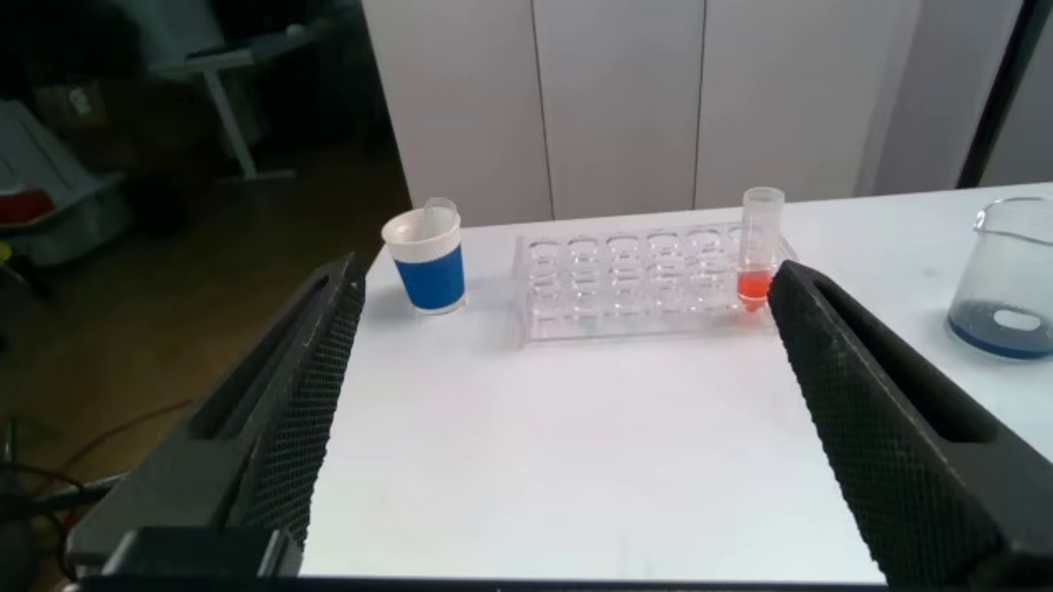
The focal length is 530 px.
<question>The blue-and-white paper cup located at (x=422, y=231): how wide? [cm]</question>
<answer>6.5</answer>
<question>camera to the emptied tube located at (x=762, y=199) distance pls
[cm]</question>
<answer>42.2</answer>
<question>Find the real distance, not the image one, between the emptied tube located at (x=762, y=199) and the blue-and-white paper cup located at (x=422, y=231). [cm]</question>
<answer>31.6</answer>
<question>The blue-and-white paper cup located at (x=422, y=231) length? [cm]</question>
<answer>10.8</answer>
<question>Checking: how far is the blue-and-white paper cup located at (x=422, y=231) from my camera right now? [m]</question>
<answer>0.542</answer>
